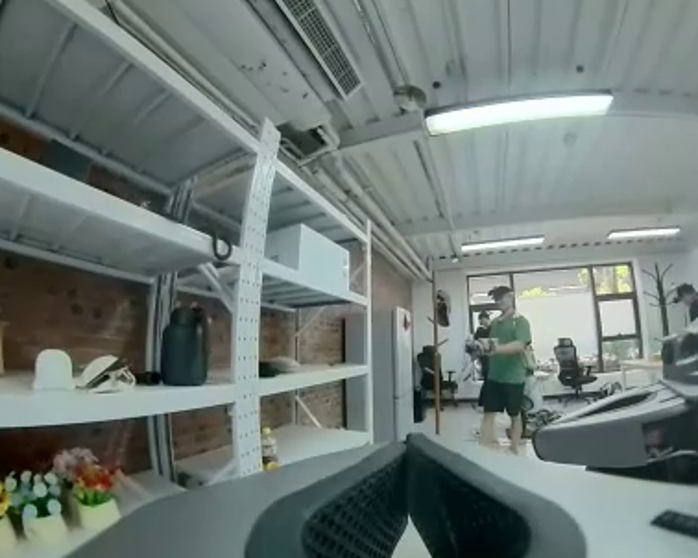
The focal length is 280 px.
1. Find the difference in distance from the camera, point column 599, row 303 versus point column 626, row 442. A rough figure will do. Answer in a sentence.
Point column 599, row 303 is farther by 13 feet.
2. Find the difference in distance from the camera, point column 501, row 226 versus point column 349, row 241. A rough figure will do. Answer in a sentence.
Point column 501, row 226 is farther by 5 feet.
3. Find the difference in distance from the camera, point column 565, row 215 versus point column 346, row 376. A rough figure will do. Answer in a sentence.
Point column 565, row 215 is farther by 5 feet.
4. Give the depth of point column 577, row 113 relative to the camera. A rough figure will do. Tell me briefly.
Estimated at 4 feet.
